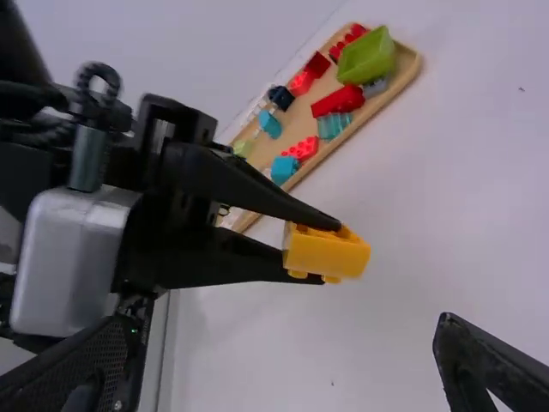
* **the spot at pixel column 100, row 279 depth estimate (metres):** 0.102
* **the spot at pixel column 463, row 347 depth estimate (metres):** 0.079
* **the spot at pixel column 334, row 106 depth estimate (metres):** 0.428
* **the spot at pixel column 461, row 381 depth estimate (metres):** 0.082
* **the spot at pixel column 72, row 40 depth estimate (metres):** 0.645
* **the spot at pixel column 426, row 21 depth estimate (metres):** 0.435
